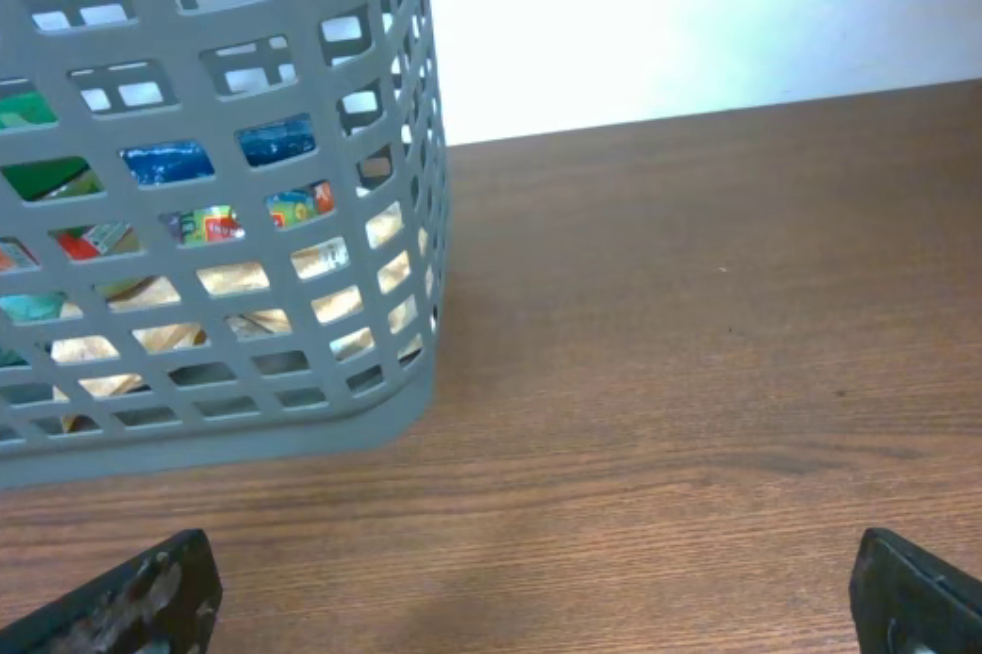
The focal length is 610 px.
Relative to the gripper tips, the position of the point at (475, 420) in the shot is higher.
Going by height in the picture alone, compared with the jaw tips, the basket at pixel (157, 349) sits higher.
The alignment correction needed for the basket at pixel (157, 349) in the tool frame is 6.6 inches to the left and 1.7 inches down.
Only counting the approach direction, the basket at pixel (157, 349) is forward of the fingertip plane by 6.6 inches.
